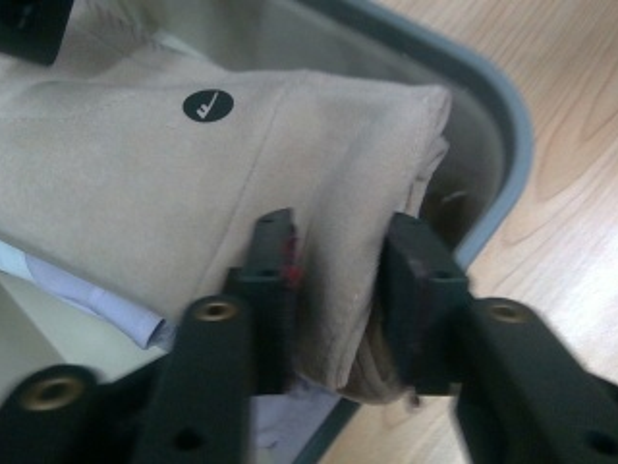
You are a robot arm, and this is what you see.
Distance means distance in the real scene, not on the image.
What is the Euclidean distance between pixel (408,103) and pixel (562,99)? Answer: 15.5 cm.
What is the Euclidean distance between pixel (219,379) and pixel (337,428)? Answer: 4.9 cm.
What is the Euclidean distance between pixel (365,391) and pixel (16,321)? Answer: 19.4 cm.
Please determine whether pixel (408,103) is closer to the camera than pixel (219,379). Answer: No.
Given pixel (337,428) and pixel (562,99), return the one closer to the camera. Answer: Pixel (337,428).
What distance separates pixel (365,391) from the camera? Answer: 9.4 cm.
Please tell me the depth of pixel (128,289) as seen from the camera. Answer: 10.0 cm.
From this vantage point, how far off is pixel (16,321)? Answer: 20.4 cm.
